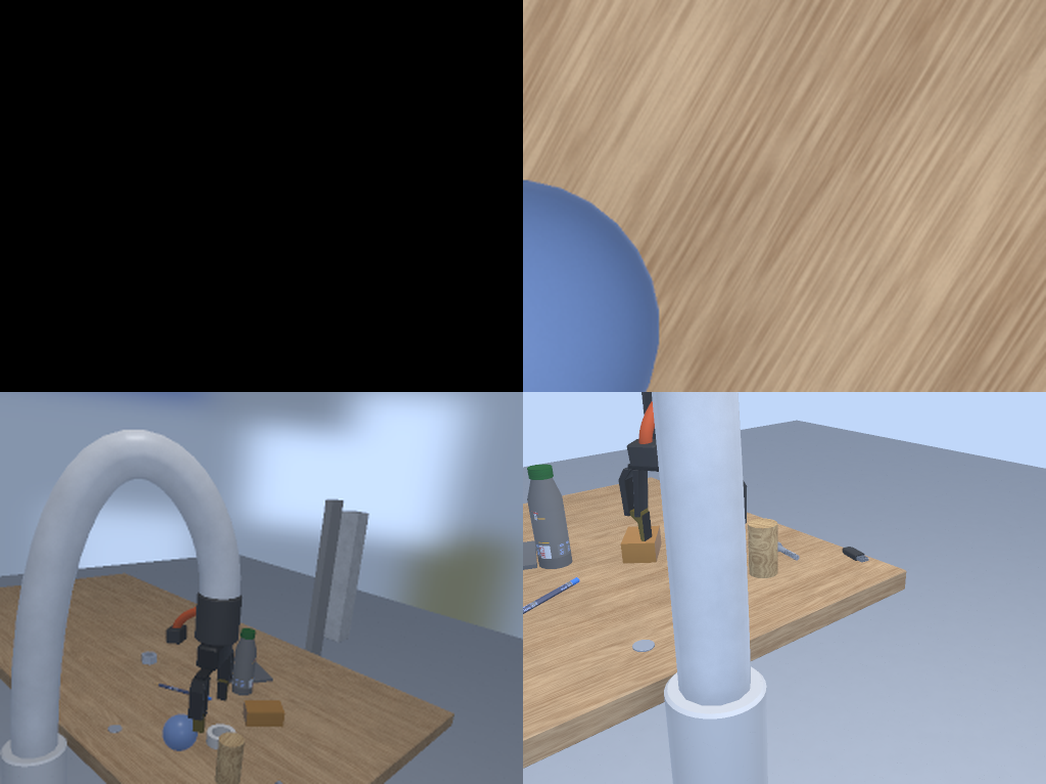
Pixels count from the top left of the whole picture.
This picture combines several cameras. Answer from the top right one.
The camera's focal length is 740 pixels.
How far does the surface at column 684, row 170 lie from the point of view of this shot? 16.4 cm
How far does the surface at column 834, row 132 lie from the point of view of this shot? 16.8 cm
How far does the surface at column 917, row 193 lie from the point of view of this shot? 17.1 cm
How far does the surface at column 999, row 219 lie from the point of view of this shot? 17.3 cm
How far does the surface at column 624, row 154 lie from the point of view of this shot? 16.2 cm
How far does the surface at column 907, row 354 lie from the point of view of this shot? 17.1 cm
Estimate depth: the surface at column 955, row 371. 17.3 cm
